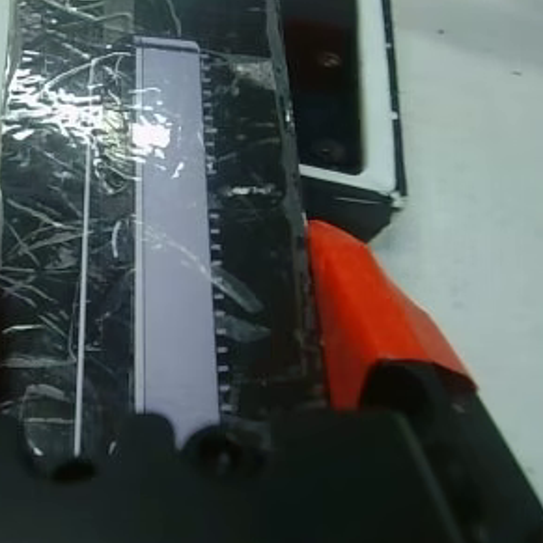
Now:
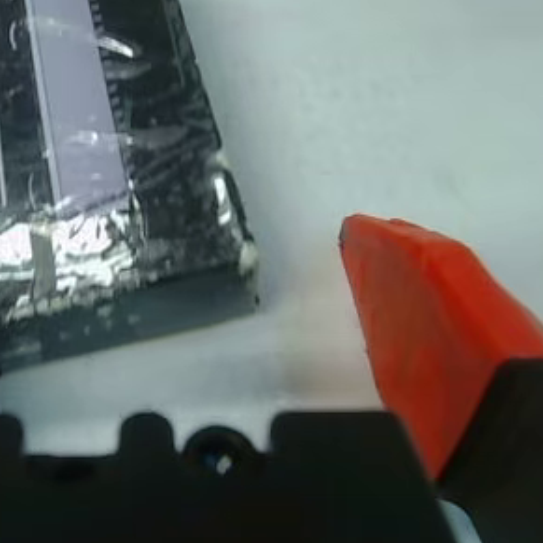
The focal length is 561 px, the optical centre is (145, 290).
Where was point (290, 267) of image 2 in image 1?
[413, 246]
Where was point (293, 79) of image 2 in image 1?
[451, 133]
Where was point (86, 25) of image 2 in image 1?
moved
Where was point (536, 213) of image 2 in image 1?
out of view
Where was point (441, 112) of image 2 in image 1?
out of view
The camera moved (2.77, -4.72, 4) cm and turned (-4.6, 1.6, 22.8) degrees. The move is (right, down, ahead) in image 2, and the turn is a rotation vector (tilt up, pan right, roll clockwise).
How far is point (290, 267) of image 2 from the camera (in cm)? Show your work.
In image 1: (413, 246)
Lens distortion: small
Corrected for the turn = (413, 246) rotated by (4.6, -1.6, -22.8) degrees = (352, 104)
Parallax in y = 104 − 267 = -163 px
Pixels from centre = 104 − 290 = -186 px
Depth = (focal length × move down − pixels from centre × move ahead) ÷ parallax = (561 × (-4.72) − (-186) × 4) ÷ (-163) = (-2647.92 − (-744)) ÷ (-163) = -1903.92 ÷ (-163) = 11.7 cm
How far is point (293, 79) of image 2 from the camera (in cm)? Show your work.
In image 1: (451, 133)
Lens distortion: small
Corrected for the turn = (451, 133) rotated by (4.6, -1.6, -22.8) degrees = (346, -20)
Parallax in y = -20 − 79 = -99 px
Pixels from centre = -20 − 290 = -310 px
Depth = (focal length × move down − pixels from centre × move ahead) ÷ parallax = (561 × (-4.72) − (-310) × 4) ÷ (-99) = (-2647.92 − (-1240)) ÷ (-99) = -1407.92 ÷ (-99) = 14.2 cm
